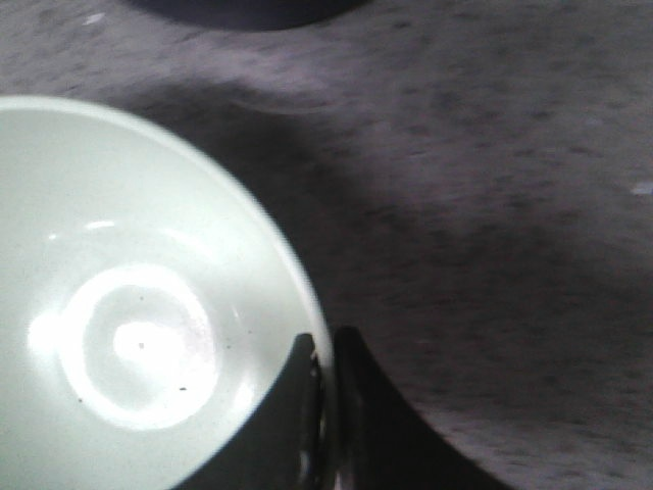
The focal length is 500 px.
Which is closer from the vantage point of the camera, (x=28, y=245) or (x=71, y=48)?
(x=28, y=245)

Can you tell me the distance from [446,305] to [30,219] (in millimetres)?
124

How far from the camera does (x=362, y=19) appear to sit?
0.520 ft

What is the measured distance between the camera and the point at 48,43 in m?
0.168

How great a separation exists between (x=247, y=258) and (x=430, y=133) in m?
0.069

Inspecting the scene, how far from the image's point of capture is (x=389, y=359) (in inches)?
6.33

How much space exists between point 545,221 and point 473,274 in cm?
2.7

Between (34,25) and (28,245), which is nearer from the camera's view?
(28,245)

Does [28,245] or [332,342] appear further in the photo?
[28,245]

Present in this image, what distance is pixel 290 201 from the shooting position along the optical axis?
0.162 metres

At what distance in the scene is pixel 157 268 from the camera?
152 mm

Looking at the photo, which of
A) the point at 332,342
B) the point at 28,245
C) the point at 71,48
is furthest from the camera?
the point at 71,48

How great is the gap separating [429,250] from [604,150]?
60 mm

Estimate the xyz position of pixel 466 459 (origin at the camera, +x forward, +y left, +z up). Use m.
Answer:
(0.067, -0.019, -0.030)

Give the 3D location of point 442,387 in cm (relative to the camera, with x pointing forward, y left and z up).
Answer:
(15.9, -3.8, -4.9)

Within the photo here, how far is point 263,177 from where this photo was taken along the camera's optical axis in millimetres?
163

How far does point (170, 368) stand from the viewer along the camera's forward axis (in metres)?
0.156

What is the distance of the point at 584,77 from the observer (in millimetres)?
153

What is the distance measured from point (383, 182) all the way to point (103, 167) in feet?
0.266

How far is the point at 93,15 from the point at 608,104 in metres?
0.165

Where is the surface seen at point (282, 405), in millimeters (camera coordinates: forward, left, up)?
(82, 7, -28)

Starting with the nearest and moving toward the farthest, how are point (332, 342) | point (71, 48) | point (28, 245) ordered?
point (332, 342), point (28, 245), point (71, 48)

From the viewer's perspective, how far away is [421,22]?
0.515 ft
